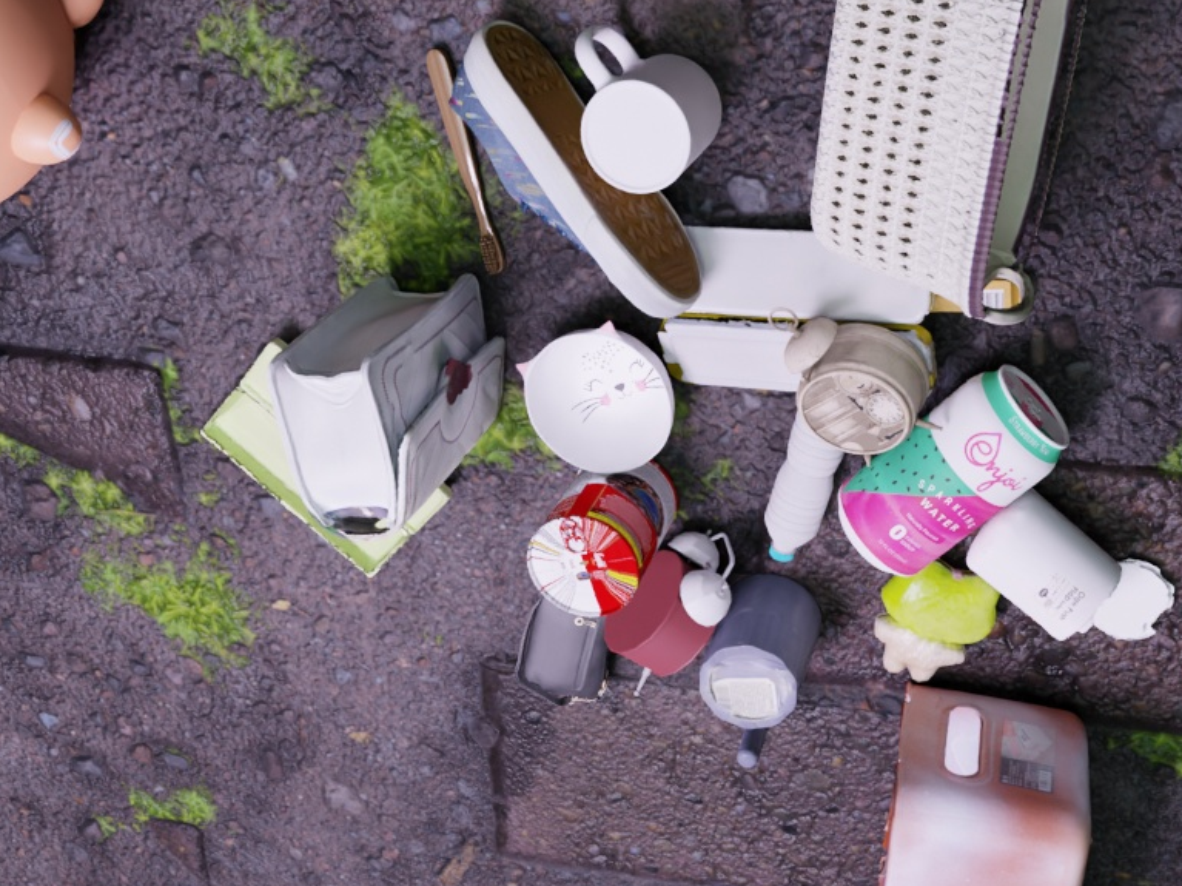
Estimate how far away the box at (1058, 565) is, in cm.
106.8
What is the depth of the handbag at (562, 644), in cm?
119.2
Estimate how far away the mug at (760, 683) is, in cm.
113.9
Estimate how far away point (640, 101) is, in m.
0.913
